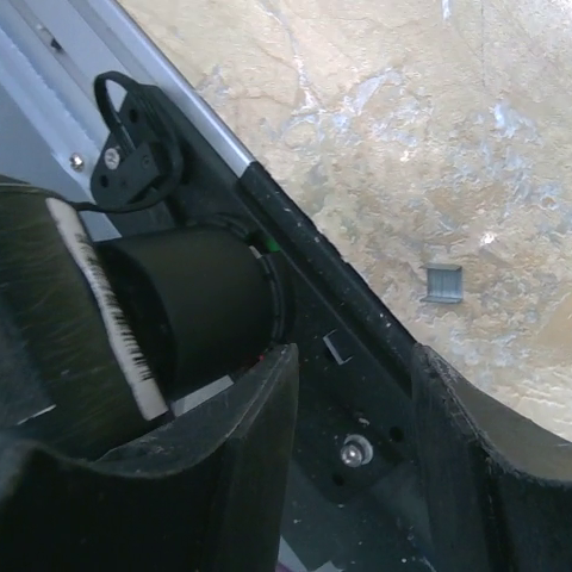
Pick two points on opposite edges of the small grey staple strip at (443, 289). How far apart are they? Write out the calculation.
True size ≈ 1.4 cm
Opposite edges: (442, 303), (445, 265)
Apparent size = √((445 − 442)² + (303 − 265)²) = 38 px
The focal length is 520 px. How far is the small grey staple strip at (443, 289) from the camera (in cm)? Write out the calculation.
Depth = focal length × true size ÷ apparent size = 520 × 1.4 ÷ 38 = 19.2 cm
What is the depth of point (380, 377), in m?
0.200
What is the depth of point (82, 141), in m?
0.260
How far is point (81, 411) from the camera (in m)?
0.113
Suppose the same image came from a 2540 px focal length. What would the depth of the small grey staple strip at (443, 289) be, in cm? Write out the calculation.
Depth = focal length × true size ÷ apparent size = 2540 × 1.4 ÷ 38 = 93.6 cm
